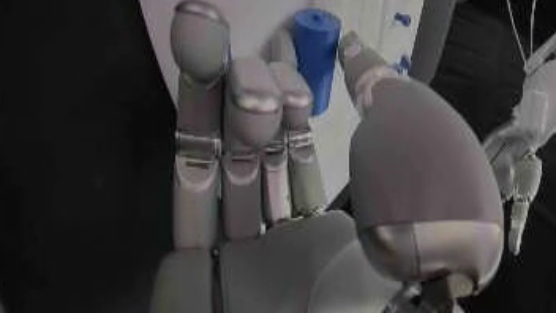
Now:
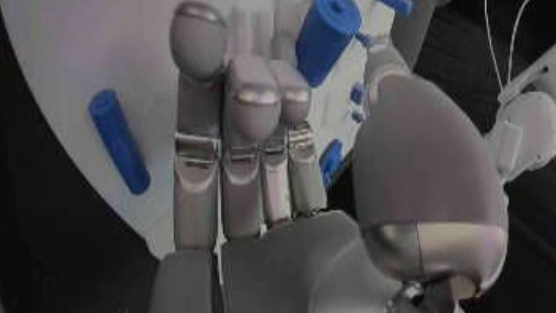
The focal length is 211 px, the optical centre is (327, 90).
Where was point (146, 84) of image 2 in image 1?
[245, 31]
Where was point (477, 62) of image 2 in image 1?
[499, 56]
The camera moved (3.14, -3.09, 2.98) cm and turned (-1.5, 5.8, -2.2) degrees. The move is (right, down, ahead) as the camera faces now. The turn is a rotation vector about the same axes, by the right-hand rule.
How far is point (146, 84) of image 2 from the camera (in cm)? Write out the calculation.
Same point in image 1: (245, 31)
Lens distortion: too large to triangulate
Depth ≈ 8.2 cm
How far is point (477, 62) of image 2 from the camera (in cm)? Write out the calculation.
Same point in image 1: (499, 56)
Lens distortion: too large to triangulate
Depth ≈ 180.4 cm
